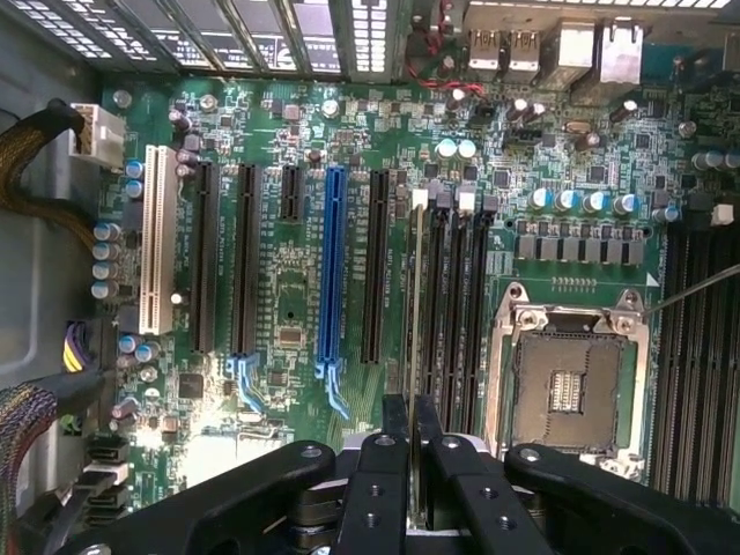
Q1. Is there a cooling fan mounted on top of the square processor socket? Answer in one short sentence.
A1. No, there is no fan on the socket.

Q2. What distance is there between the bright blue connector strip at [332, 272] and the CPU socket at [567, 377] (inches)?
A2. About 4.8 inches.

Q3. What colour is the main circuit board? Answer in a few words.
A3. Green

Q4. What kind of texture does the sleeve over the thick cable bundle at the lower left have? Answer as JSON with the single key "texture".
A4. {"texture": "braided mesh"}

